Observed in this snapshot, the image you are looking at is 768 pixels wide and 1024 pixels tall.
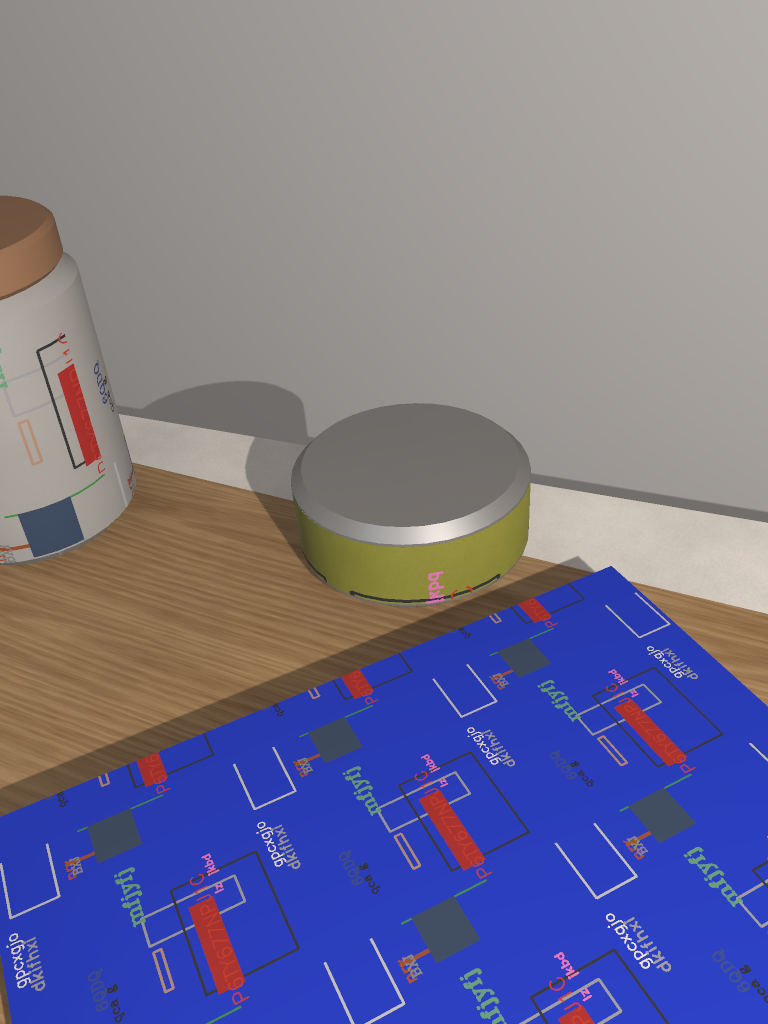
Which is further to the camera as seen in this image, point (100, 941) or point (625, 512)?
point (625, 512)

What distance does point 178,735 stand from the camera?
0.282 meters

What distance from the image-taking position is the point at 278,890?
0.741 ft

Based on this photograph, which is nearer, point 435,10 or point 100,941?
point 100,941

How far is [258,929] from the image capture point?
0.218 metres

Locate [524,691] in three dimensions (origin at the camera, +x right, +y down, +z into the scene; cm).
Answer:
(4.1, 5.2, 27.1)

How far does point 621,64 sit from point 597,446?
9.93 inches

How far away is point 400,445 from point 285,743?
121mm

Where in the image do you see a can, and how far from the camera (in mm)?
[412,504], 308 mm

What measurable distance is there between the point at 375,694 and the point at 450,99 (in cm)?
42.1

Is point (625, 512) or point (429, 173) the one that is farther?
point (429, 173)

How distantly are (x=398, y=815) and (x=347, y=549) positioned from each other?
9.5 cm

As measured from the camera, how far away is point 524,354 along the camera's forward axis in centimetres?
64.6

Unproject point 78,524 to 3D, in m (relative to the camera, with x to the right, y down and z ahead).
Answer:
(-0.113, 0.005, 0.346)

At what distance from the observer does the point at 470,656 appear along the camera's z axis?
0.928 feet

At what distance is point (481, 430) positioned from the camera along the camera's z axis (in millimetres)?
341

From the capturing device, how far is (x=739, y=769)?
0.803 ft

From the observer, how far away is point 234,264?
27.22 inches
